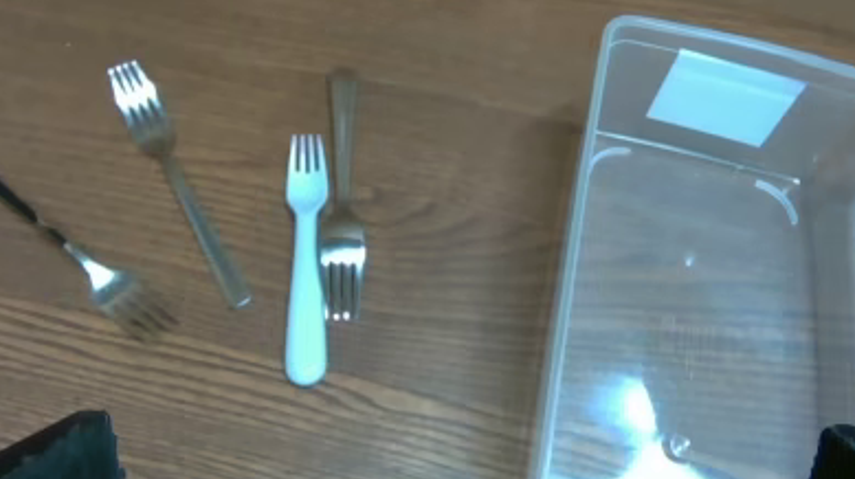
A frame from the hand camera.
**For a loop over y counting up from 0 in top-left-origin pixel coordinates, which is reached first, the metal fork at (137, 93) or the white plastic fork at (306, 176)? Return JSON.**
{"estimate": "the metal fork"}

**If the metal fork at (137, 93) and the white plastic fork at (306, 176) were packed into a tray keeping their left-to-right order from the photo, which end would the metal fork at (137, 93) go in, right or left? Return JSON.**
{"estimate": "left"}

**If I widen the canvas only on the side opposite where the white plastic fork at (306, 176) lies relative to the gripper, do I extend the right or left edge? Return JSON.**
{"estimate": "right"}

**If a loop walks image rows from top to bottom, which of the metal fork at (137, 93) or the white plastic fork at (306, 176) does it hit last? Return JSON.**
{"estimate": "the white plastic fork"}

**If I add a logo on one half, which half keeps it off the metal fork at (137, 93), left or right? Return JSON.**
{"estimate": "right"}

